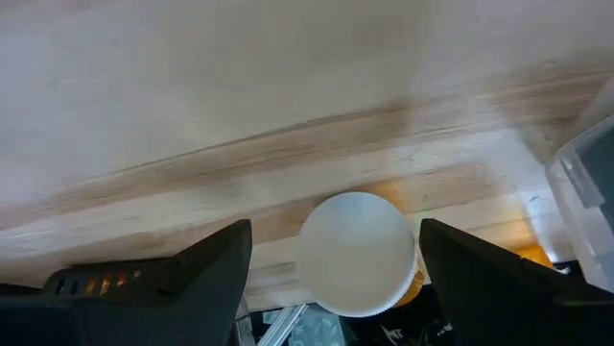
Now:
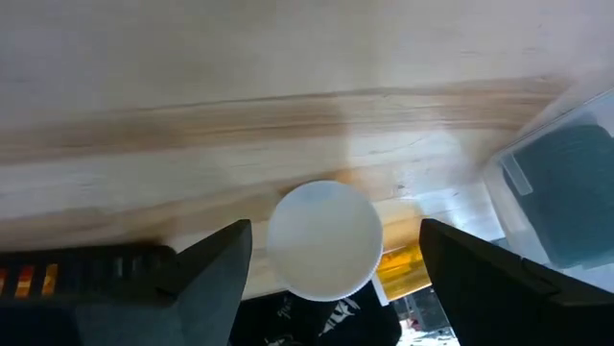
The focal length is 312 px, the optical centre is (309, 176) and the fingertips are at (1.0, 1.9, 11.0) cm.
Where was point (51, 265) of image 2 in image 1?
[136, 272]
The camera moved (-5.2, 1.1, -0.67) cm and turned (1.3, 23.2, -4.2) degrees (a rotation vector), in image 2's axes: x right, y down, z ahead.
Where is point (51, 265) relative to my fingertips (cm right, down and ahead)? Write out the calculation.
Match in image 1: (136, 272)
Lens distortion: small
Without the rotation = (136, 272) rotated by (-1.3, -23.2, 4.2) degrees = (-108, 299)
Parallax in x = -108 - 51 = -159 px
Pixels from centre = -108 - 309 = -417 px
Depth = (focal length * move right - pixels from centre * move ahead) / parallax = (312 * (-5.2) - (-417) * (-0.67)) / (-159) = (-1622.4 - 279.39) / (-159) = -1901.79 / (-159) = 12.0 cm
Right of the camera: about -10.1 cm
Down from the camera: about 3.5 cm
From the fingertips = (right, down, depth) - fingertips = (-10.1, 3.5, 12.0) - (1.0, 1.9, 11.0) = (-11.1, 1.6, 1.0) cm
If I closed now, would that point be between the fingertips? no
